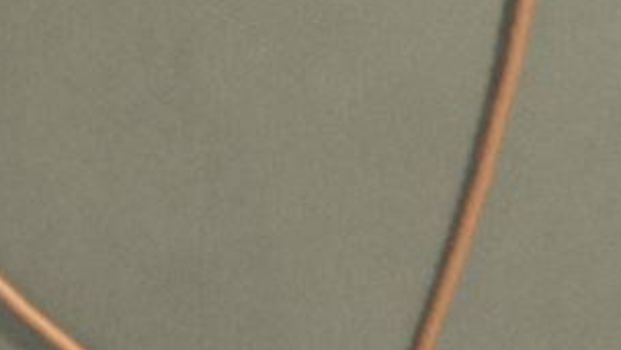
**Question:** How far is it from pixel column 191, row 25 over to pixel column 273, row 211? Measure in cm.
**Answer:** Approx. 4.5 centimeters

**Question:** Depth reading at pixel column 191, row 25? Measure in cm.
**Answer:** Approx. 18.8 centimeters

**Question:** Give the depth of pixel column 140, row 58 relative to the camera. Measure in cm.
**Answer:** Approx. 18.7 centimeters

